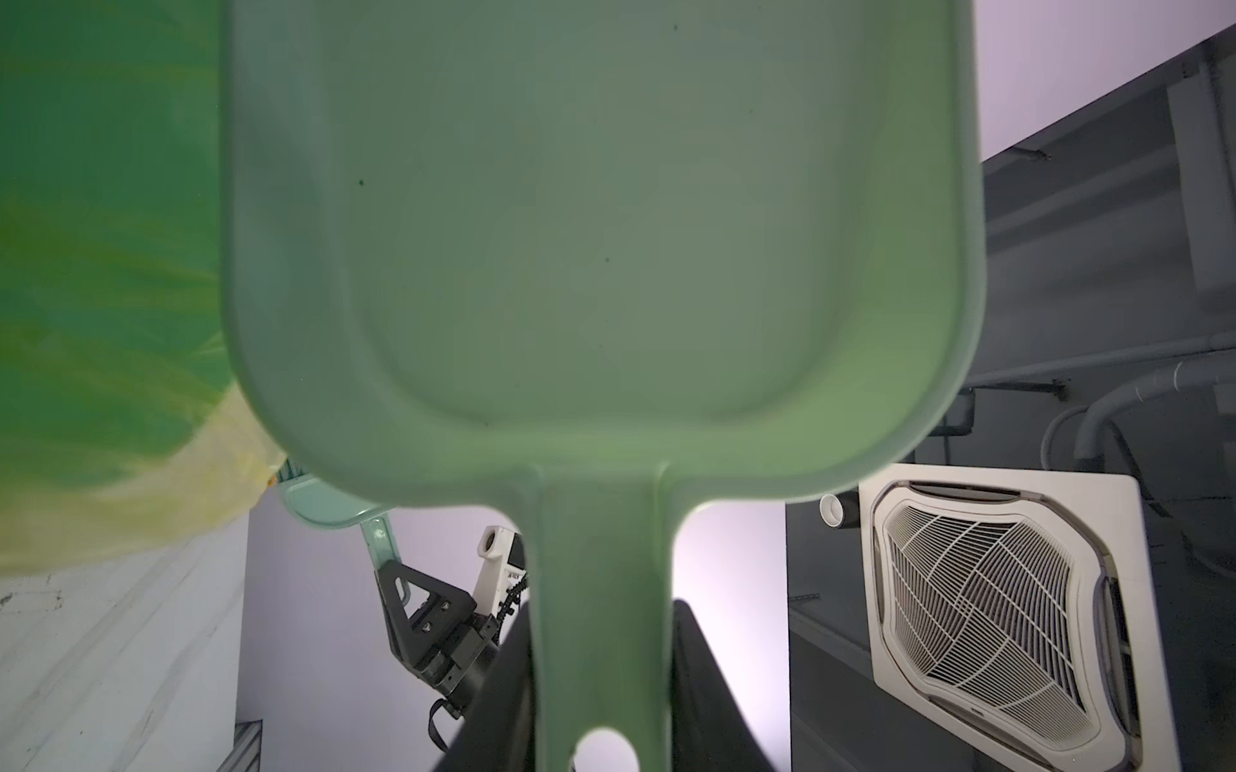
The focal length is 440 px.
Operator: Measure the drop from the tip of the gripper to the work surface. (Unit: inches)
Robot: about 13.4in
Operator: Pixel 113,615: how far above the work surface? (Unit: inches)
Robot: about 0.0in
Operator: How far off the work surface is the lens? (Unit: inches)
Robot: about 12.4in
